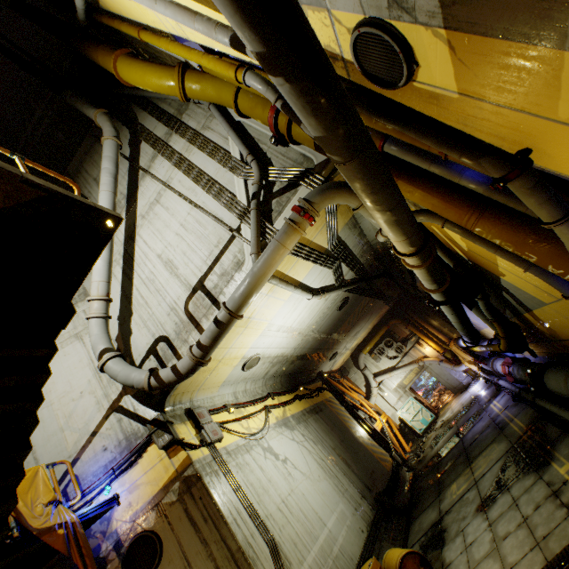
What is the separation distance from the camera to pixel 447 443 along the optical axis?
13211 millimetres

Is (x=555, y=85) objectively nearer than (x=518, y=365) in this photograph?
Yes

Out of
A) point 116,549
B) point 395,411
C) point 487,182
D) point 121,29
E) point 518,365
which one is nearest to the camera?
point 487,182

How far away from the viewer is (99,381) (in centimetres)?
850

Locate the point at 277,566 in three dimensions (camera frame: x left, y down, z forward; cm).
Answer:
(15, 627, 632)

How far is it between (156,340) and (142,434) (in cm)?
250

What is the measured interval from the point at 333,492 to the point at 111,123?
1488 cm

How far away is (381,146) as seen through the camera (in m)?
5.05

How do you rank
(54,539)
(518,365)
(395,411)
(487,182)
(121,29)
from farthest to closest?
1. (395,411)
2. (518,365)
3. (121,29)
4. (54,539)
5. (487,182)

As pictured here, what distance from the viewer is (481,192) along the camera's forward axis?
428 cm

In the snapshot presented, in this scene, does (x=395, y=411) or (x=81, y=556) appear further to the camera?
(x=395, y=411)

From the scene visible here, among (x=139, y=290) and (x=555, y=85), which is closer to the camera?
(x=555, y=85)

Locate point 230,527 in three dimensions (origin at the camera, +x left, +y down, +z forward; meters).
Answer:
(1.21, 5.47, 6.40)

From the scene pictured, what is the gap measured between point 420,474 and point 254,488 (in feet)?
30.9

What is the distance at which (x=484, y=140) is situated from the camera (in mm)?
3289

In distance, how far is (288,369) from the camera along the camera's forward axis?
14.2 m

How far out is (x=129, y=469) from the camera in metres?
7.12

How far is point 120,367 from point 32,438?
3.09 meters

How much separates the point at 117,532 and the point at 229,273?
643 cm

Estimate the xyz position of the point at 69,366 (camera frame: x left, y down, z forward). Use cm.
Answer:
(665, 255, 881)

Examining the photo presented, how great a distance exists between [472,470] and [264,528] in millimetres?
6621

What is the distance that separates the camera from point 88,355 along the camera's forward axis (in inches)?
356

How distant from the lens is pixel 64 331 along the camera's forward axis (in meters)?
9.59
